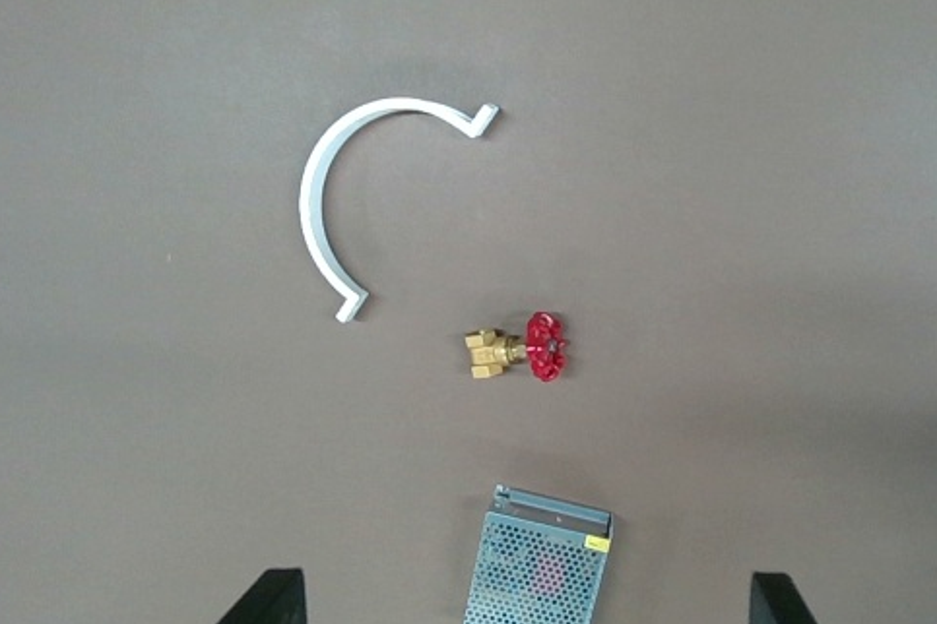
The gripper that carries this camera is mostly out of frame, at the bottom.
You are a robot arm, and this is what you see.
Check whether the red handwheel sits less than 80 centimeters away from the jaw tips. Reply YES or NO. -> YES
